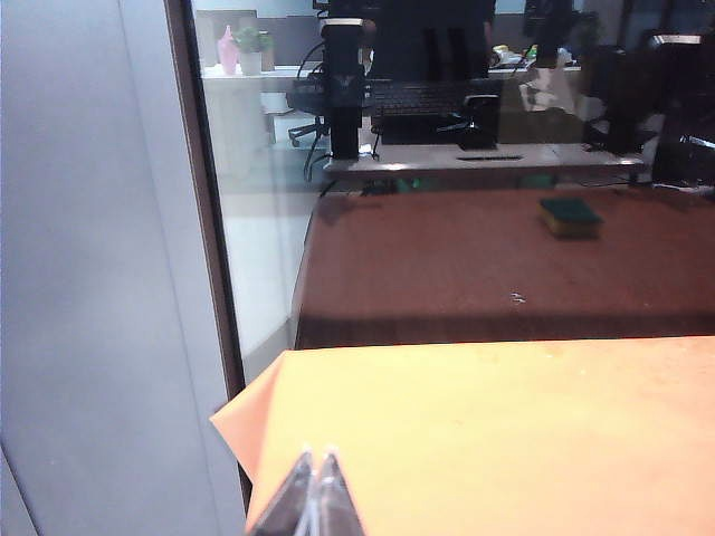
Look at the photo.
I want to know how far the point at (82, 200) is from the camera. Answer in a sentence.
The point at (82, 200) has a depth from the camera of 42.3 centimeters.
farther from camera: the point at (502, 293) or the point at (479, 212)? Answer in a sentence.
Comparing the point at (479, 212) and the point at (502, 293), the more distant object is the point at (479, 212).
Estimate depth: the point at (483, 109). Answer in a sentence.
Measured from the camera, the point at (483, 109) is 113.1 centimeters away.
